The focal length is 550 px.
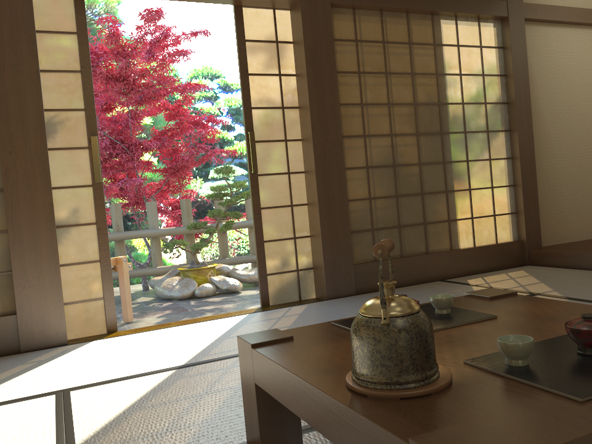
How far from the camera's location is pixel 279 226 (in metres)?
4.15

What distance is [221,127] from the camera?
33.8 ft

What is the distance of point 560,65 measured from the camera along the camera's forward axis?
520 cm

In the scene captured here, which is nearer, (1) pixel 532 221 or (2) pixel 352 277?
(2) pixel 352 277

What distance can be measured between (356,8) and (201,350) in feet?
9.53

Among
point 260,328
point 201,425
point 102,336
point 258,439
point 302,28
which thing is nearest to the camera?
point 258,439

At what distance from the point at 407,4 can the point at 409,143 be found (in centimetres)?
111

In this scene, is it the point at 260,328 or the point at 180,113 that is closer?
the point at 260,328

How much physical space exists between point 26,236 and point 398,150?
2802 mm

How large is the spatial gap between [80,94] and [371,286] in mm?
2516

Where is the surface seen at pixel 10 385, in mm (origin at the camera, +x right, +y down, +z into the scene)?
(-1343, 768, 2582)

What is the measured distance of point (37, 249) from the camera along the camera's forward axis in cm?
329

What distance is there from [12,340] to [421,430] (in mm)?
3066

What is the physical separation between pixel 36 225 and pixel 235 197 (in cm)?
272

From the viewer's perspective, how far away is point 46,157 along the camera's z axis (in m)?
3.31

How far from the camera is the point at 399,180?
14.6ft

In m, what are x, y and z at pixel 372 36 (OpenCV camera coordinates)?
(0.61, -1.49, 4.37)

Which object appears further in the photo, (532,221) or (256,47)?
(532,221)

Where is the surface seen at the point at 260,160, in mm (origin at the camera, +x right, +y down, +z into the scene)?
(-263, -461, 4091)

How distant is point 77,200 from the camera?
357 centimetres

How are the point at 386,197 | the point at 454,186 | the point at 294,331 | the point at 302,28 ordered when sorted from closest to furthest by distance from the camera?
1. the point at 294,331
2. the point at 302,28
3. the point at 386,197
4. the point at 454,186

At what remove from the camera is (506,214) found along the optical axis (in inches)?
194

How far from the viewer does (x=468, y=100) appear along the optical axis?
476 cm
